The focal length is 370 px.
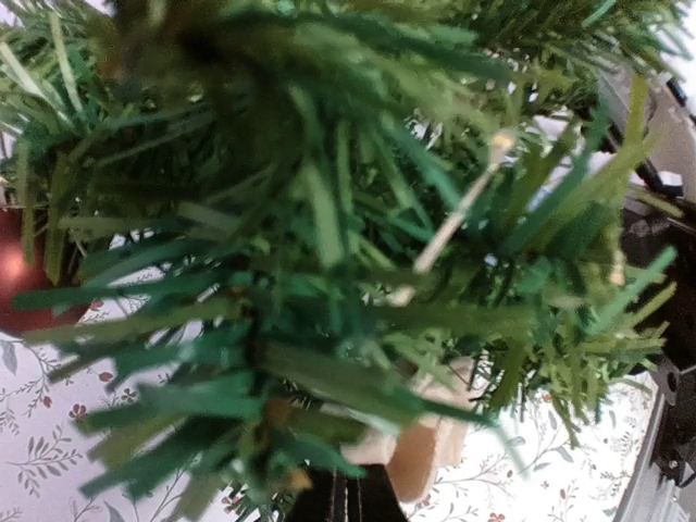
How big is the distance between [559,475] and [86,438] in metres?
0.417

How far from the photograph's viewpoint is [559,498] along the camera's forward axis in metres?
0.262

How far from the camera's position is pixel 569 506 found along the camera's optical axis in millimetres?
257

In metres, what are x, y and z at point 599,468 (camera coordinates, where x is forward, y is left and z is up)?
(0.290, -0.276, -0.230)

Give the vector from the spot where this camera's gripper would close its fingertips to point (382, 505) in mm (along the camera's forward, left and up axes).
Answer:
(-35, -7, 5)

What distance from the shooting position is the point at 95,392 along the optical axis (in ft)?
0.770

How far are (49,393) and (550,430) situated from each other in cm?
46.6

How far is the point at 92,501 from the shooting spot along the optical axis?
17.8cm

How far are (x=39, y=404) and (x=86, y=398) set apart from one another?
1.71 inches

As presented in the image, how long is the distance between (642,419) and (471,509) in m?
0.306

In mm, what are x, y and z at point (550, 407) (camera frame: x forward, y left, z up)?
(335, -222, -163)

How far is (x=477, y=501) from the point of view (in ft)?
0.825

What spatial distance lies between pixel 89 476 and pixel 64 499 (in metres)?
0.028

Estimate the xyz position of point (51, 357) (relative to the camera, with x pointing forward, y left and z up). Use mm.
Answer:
(237, 247, -85)

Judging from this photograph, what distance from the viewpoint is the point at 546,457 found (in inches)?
11.51

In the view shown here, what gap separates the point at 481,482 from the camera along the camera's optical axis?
26.5 cm

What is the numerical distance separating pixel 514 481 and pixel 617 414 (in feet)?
0.652

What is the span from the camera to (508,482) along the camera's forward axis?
269mm

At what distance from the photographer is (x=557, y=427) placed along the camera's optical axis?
12.53 inches
